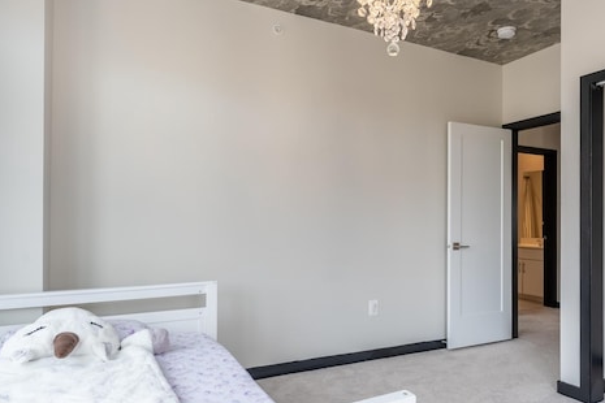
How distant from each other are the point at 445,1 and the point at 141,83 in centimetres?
209

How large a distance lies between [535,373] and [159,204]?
114 inches

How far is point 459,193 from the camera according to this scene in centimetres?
377

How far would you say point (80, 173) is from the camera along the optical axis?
9.00 ft

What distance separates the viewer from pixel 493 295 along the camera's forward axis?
3.87 meters

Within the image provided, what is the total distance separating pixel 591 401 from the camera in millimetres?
2449

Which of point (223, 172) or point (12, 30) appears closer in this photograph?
point (12, 30)

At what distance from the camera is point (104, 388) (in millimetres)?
1504

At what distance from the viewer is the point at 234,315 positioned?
3048mm

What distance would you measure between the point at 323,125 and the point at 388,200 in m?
0.82

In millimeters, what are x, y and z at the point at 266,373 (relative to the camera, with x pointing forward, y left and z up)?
(3072, 251, -1219)

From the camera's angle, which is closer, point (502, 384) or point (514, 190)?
point (502, 384)

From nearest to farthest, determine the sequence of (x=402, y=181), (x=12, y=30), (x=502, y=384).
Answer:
(x=12, y=30) → (x=502, y=384) → (x=402, y=181)

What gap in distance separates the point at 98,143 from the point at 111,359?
4.74ft

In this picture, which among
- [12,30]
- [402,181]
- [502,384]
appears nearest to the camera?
[12,30]

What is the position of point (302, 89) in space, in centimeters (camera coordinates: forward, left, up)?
(332, -1, 83)

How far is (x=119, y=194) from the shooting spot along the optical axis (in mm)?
2812

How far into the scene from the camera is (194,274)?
295 cm

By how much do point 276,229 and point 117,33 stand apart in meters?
1.58

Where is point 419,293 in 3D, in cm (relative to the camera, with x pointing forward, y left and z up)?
(367, -101, -79)

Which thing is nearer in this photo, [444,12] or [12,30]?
[12,30]

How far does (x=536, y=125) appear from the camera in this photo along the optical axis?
381 centimetres

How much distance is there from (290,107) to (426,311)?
2.05m
